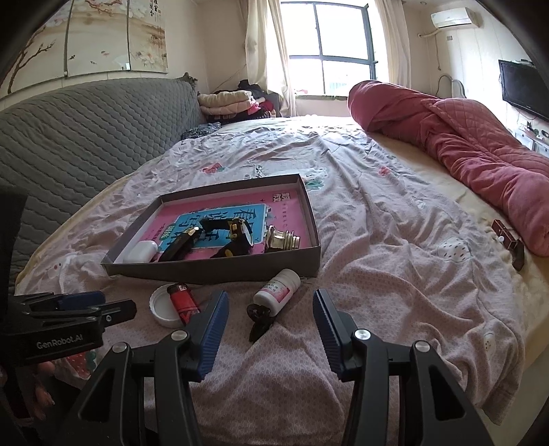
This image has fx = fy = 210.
From the lens, the shallow grey box at <258, 267> is about twenty-two centimetres away.
The picture puts the pink quilt at <428, 119> at a depth of fifty-six centimetres.
Measured from the camera, the white-capped pill bottle at <275, 293> is nineteen centimetres away.
